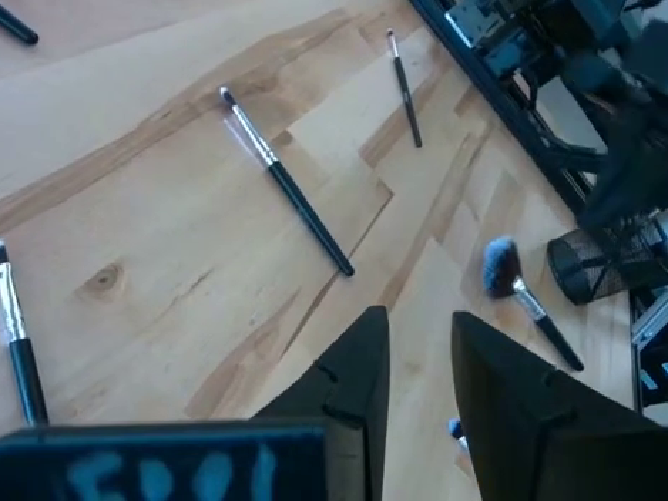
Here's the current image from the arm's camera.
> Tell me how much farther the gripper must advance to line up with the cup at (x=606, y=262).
35.4 centimetres
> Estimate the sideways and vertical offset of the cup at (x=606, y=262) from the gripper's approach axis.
22.2 centimetres to the right, 12.3 centimetres down
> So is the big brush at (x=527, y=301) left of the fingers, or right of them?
right
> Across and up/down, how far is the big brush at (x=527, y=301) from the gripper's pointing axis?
12.0 centimetres to the right, 13.3 centimetres down
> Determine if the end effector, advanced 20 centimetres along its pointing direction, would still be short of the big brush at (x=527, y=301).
yes
